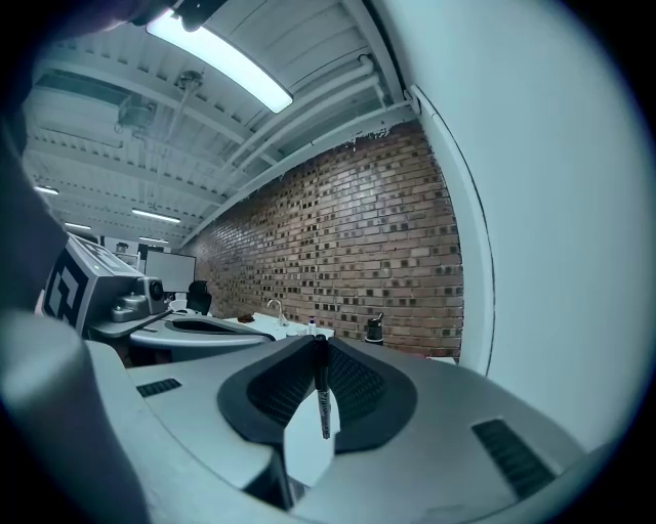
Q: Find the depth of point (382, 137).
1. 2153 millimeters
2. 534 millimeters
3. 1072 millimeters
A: 3
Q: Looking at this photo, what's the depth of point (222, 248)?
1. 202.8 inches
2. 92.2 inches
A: 2
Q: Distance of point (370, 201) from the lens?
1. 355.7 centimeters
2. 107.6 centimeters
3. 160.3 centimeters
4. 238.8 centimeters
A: 2
